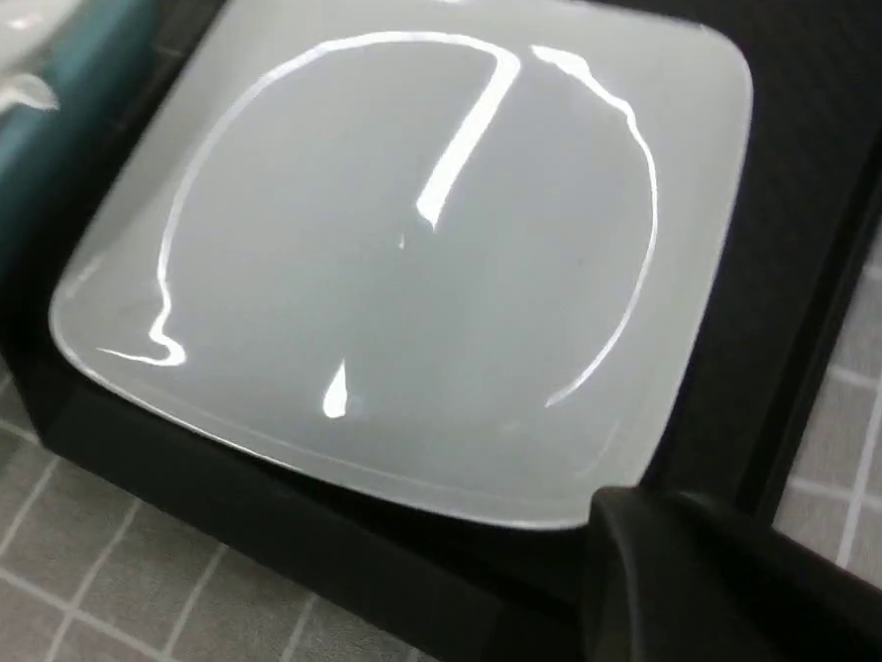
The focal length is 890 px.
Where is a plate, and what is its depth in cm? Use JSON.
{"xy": [394, 264], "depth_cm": 37.6}
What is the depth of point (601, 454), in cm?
32.2
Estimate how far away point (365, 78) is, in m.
0.418
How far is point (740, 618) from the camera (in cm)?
8.5
